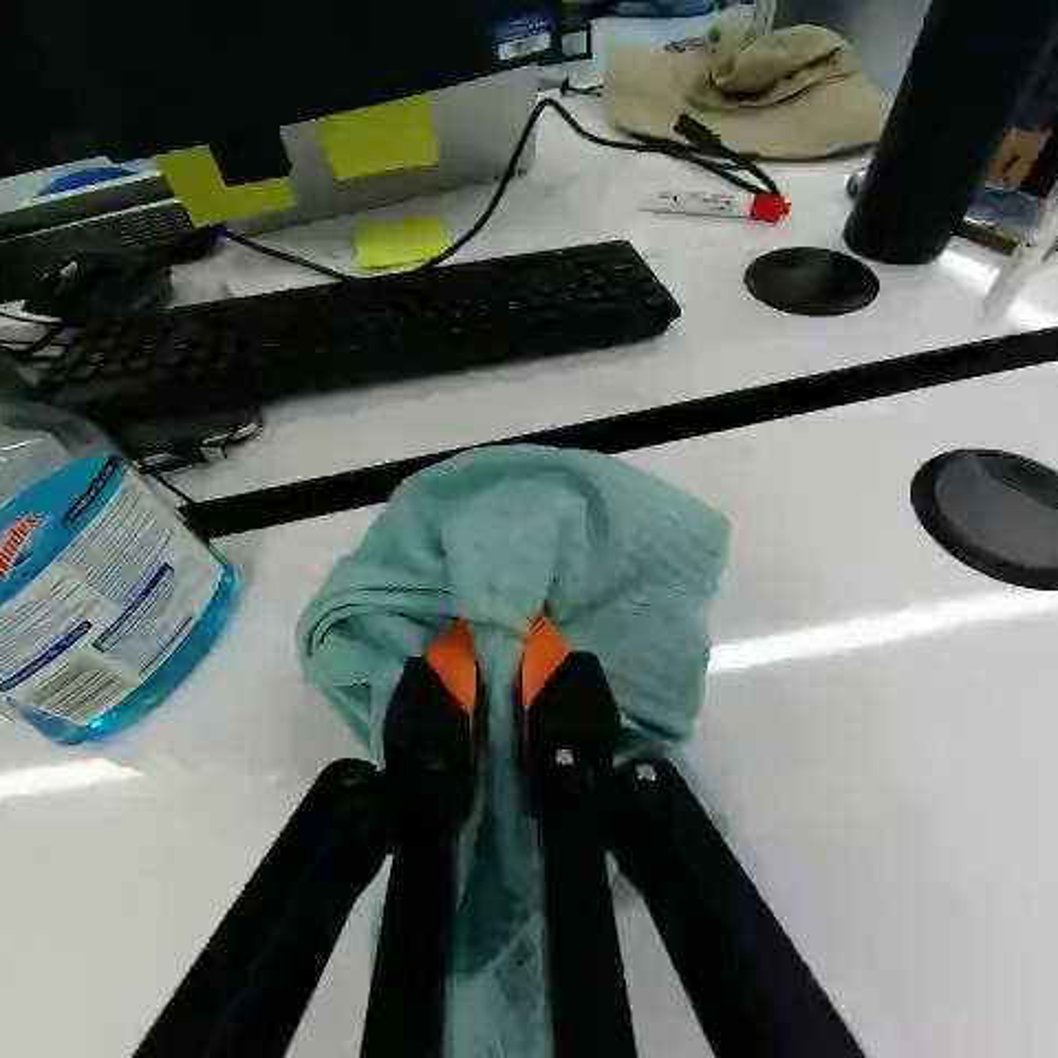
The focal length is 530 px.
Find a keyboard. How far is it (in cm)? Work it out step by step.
Position in the image: (364, 333)
Opposite edges: (40, 386), (660, 282)
Apparent size = √((660 - 40)² + (386 - 282)²) = 629 px
Actual size ≈ 43.2 cm
Distance from the camera = focal length · actual size / apparent size = 530 · 43.2 / 629 = 36.4 cm
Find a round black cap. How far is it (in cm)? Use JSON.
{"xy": [1015, 519], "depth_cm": 26.1}
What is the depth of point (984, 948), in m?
0.174
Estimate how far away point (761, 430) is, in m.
0.318
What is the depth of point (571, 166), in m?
0.534
